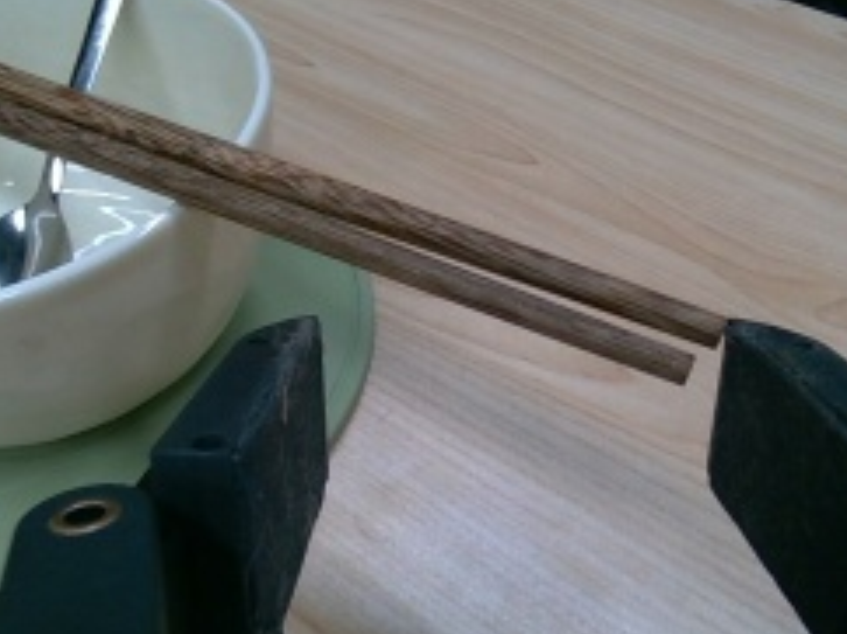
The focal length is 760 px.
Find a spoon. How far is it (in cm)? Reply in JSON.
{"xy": [19, 246], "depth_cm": 17.3}
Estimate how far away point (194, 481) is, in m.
0.071
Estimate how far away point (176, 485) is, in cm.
7.1
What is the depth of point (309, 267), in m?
0.209
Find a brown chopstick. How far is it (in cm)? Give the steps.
Position in the image: (260, 190)
Opposite edges: (199, 206), (223, 140)
Apparent size = √((223 - 199)² + (206 - 140)²) = 70 px
True size ≈ 1.0 cm
Depth = focal length · true size / apparent size = 760 · 1.0 / 70 = 10.9 cm
